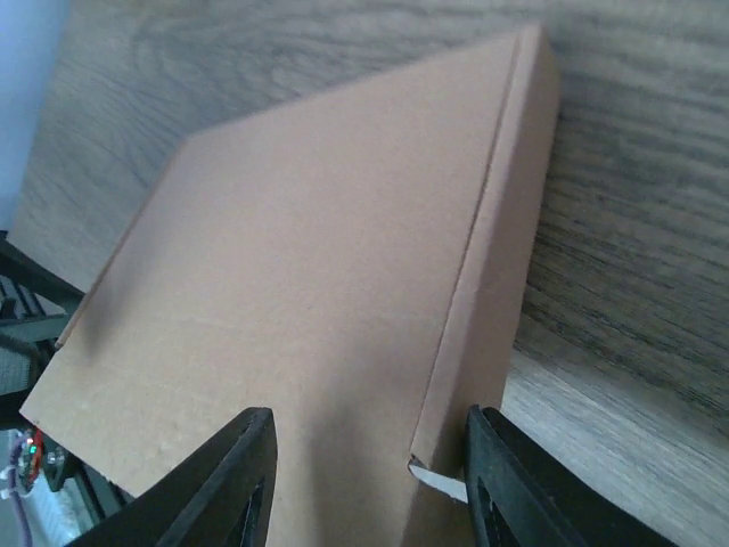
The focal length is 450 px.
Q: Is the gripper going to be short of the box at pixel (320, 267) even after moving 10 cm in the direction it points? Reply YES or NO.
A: NO.
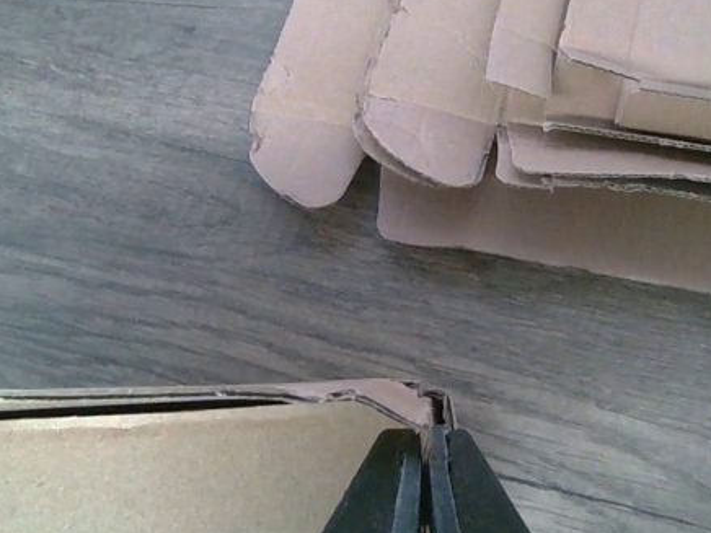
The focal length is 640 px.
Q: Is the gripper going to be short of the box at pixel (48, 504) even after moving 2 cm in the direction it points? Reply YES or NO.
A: NO.
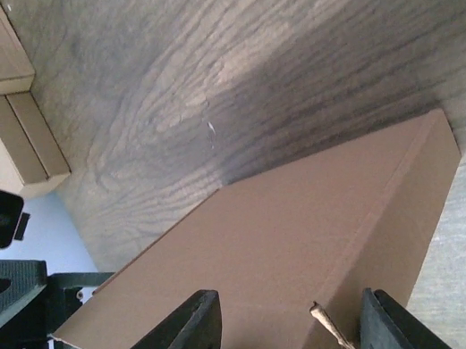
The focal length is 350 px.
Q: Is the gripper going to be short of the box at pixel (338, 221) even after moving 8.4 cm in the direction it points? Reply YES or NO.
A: NO.
